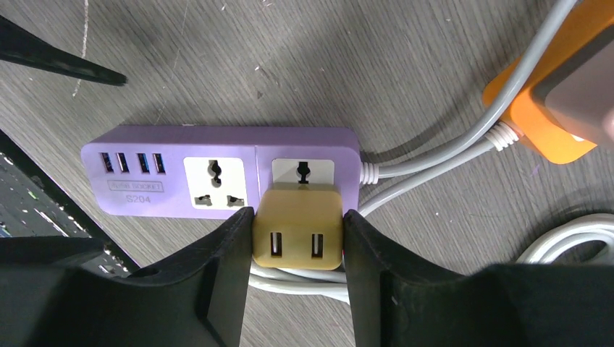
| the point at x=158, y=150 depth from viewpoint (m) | 0.17 |
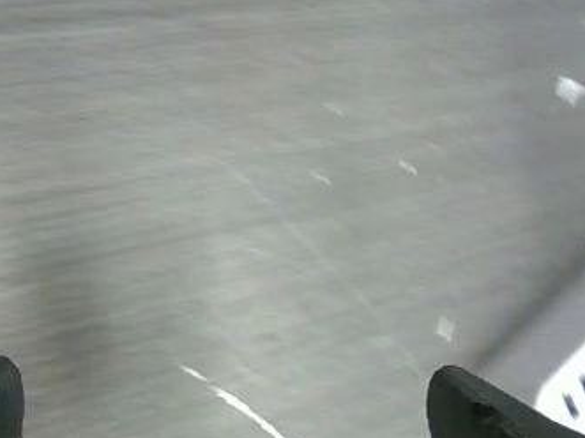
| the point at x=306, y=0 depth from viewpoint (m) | 0.24 |
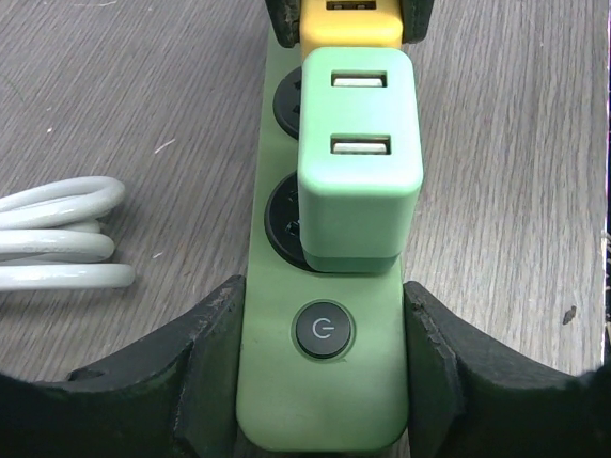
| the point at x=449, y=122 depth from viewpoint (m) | 0.19 |
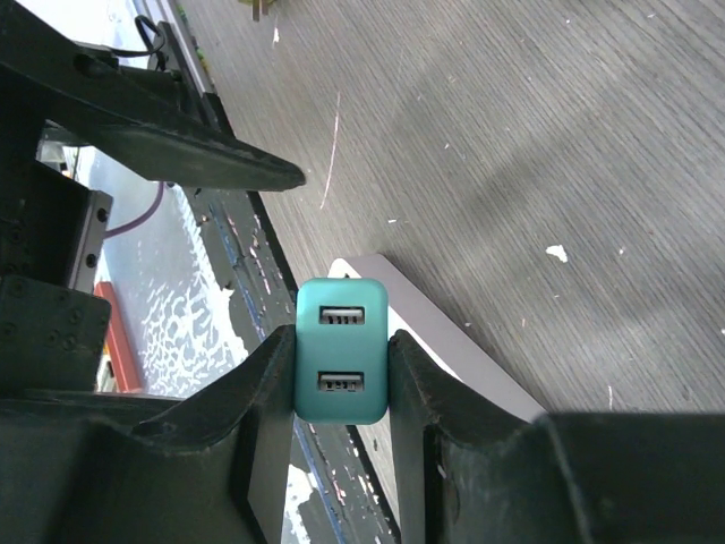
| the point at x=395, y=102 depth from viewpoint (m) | 0.29 |
